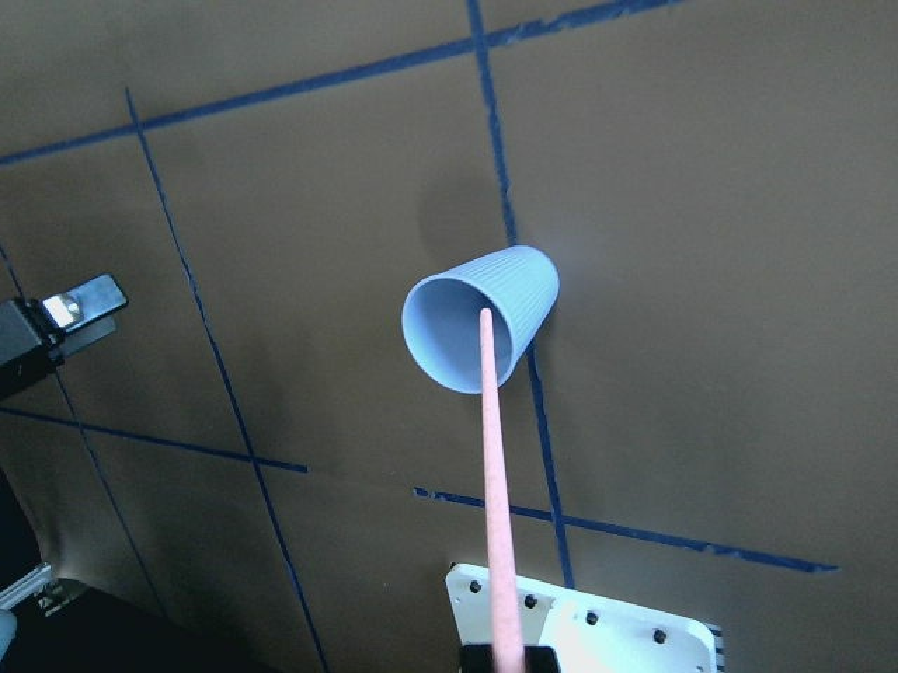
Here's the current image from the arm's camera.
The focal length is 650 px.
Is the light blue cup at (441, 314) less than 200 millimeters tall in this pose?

Yes

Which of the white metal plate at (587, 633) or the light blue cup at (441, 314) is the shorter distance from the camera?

The light blue cup

